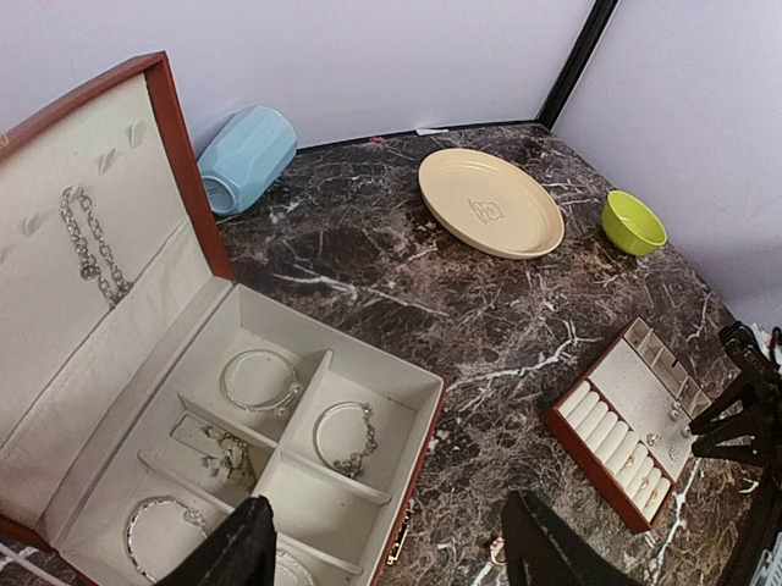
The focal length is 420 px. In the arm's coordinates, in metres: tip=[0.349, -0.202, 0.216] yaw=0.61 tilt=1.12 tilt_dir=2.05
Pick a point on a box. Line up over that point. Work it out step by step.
Box: pixel (120, 418)
Where the gripper would land: (320, 555)
Offset right in the image ≈ -0.132 m
Offset up in the image ≈ 0.063 m
Image right, in the arm's axes = (cos(yaw), sin(yaw)) = (cos(0.61), sin(0.61)) = (0.820, 0.573)
Image up, in the arm's axes = (-sin(yaw), cos(yaw)) = (-0.573, 0.820)
Move = offset right × image right + offset up × image up = -0.132 × (0.820, 0.573) + 0.063 × (-0.573, 0.820) = (-0.144, -0.024) m
Target = tip + move = (0.349, -0.202) + (-0.144, -0.024) = (0.205, -0.226) m
Distance to move = √((-0.144)² + (-0.024)²) = 0.146 m
Lined up before moving (within 0.02 m)? 0.146 ≥ 0.02, so no
